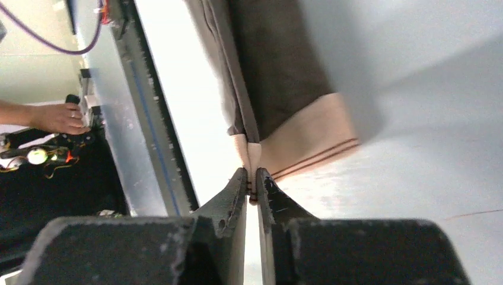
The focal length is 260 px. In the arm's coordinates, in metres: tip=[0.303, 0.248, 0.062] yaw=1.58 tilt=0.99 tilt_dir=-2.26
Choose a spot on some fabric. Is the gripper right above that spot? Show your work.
Fabric: at (290, 129)
Going straight down, the gripper lands at: (287, 160)
Error right in the image ≈ 0.001 m
Error up in the image ≈ 0.022 m
Image right, in the arm's axes = (cos(yaw), sin(yaw)) = (cos(1.58), sin(1.58)) = (-0.009, 1.000)
Image up, in the arm's axes = (-sin(yaw), cos(yaw)) = (-1.000, -0.009)
Move = error right × image right + error up × image up = 0.001 × (-0.009, 1.000) + 0.022 × (-1.000, -0.009) = (-0.022, 0.001) m
Target = tip + move = (0.303, 0.248) + (-0.022, 0.001) = (0.281, 0.249) m
Length of the move = √((-0.022)² + 0.001²) = 0.022 m
Lined up (within 0.02 m)? 0.022 ≥ 0.02, so no
